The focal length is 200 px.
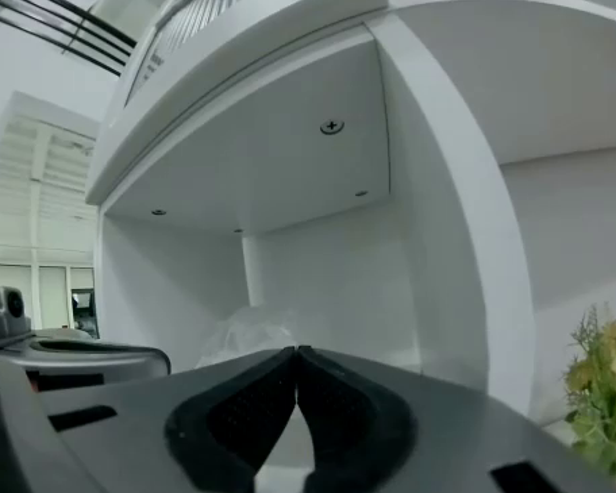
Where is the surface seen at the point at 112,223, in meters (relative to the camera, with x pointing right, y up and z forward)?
(-0.194, 0.023, 0.155)

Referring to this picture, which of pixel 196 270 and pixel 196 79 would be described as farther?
pixel 196 270

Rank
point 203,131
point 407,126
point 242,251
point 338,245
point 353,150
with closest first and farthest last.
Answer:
point 407,126 < point 203,131 < point 353,150 < point 338,245 < point 242,251

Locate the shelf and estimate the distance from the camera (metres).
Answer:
[449, 210], 0.058 metres

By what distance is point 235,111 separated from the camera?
8.9cm

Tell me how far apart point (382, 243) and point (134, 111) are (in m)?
0.295

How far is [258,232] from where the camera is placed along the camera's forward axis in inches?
13.00

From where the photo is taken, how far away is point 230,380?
66 mm

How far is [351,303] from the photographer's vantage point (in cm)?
27.8

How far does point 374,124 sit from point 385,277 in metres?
0.199

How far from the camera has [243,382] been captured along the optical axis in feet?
0.217

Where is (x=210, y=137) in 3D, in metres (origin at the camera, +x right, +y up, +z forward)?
(-0.056, 0.063, 0.102)

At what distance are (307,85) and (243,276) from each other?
0.302m

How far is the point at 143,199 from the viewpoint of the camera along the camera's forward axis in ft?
0.479

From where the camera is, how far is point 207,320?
244 mm

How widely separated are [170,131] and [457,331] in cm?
18.5

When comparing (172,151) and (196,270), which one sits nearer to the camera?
(172,151)

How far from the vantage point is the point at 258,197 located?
198mm
